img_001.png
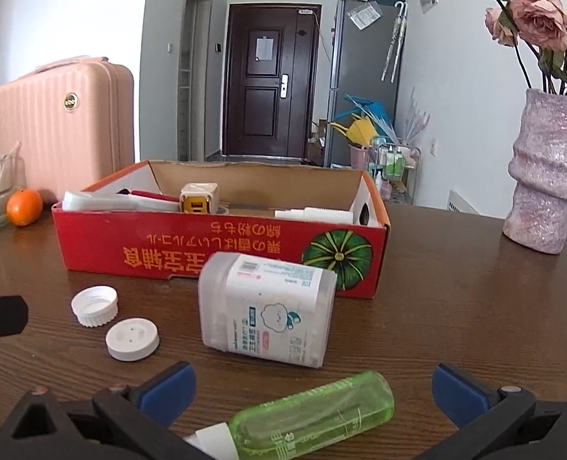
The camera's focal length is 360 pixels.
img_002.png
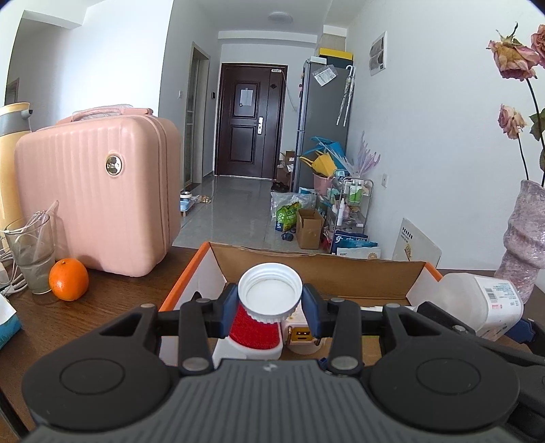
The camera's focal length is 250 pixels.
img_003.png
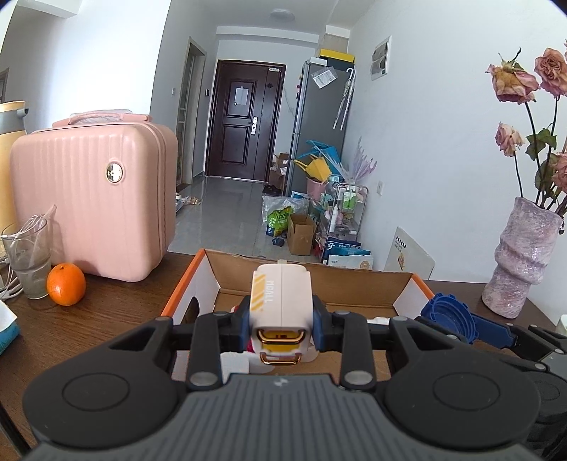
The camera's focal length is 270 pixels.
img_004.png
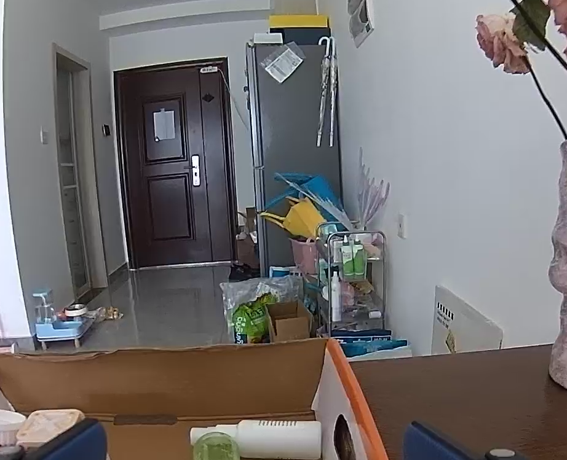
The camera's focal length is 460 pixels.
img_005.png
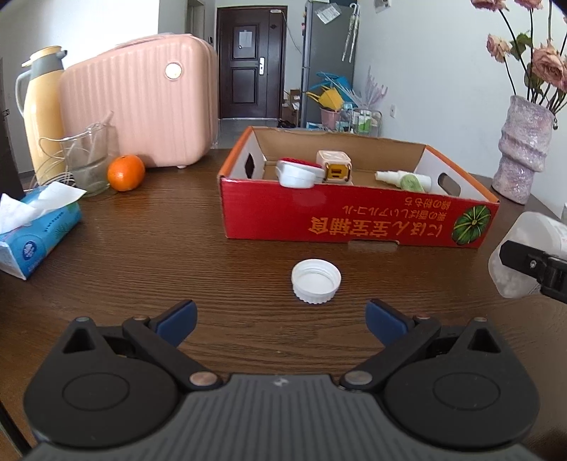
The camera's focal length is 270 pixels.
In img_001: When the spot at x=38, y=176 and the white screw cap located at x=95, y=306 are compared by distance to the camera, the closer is the white screw cap located at x=95, y=306.
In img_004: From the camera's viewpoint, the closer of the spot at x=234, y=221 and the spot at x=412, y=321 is the spot at x=412, y=321.
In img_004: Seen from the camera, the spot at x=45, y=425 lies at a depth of 24.4 centimeters.
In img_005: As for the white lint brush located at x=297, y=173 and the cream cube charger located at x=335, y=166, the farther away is the cream cube charger.
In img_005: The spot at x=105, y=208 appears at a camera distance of 32.5 centimeters.
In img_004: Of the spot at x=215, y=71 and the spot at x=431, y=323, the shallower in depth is the spot at x=431, y=323.
